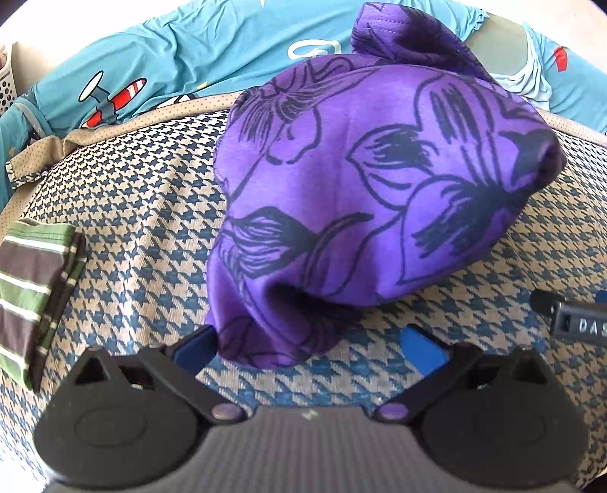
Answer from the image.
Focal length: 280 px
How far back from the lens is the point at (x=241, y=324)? Depth: 13.6 centimeters.
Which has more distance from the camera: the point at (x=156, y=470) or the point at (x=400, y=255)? The point at (x=400, y=255).
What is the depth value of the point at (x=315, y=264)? 11.1 centimeters or so.
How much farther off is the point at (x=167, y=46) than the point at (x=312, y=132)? I'd say 21.8 centimeters.
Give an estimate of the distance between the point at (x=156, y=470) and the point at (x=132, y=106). roughly 53.2 centimeters
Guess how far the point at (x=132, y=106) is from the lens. That's 36.6 centimeters.
